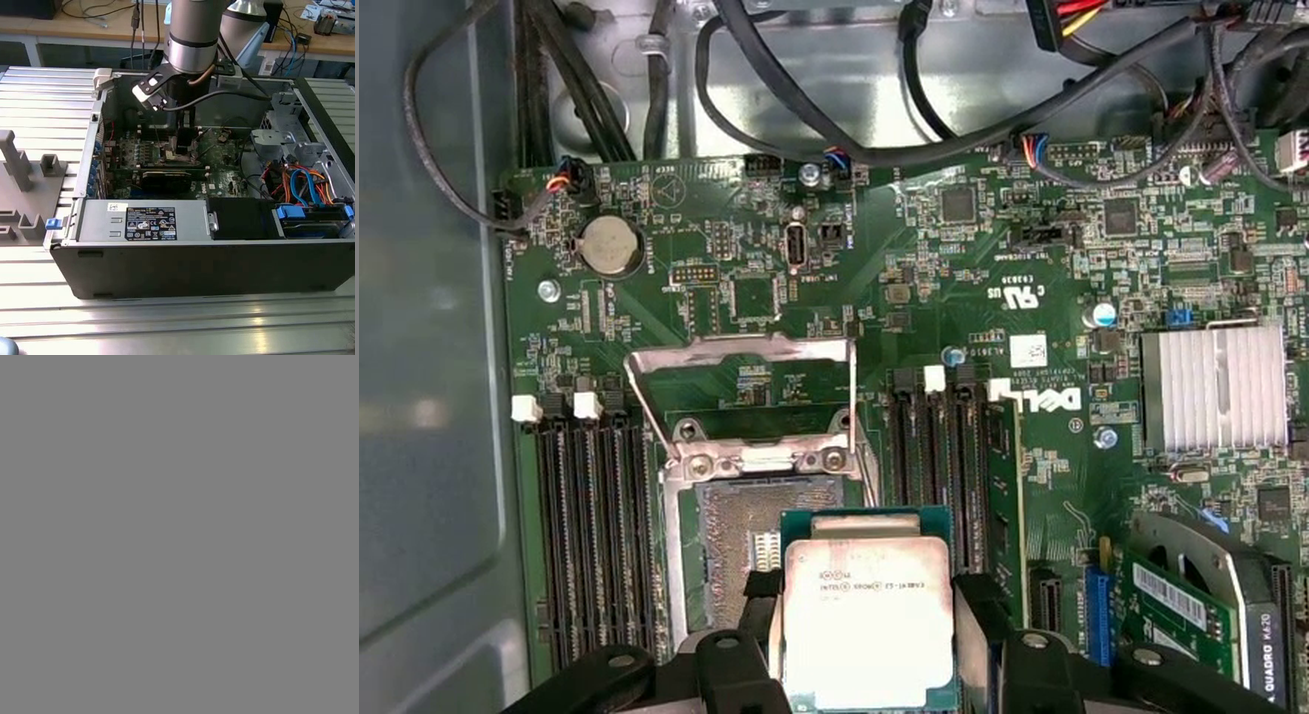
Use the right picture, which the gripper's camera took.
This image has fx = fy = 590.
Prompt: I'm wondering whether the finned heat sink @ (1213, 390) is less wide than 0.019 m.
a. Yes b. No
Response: b

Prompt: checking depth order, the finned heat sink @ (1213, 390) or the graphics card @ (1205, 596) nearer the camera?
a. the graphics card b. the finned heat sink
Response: a

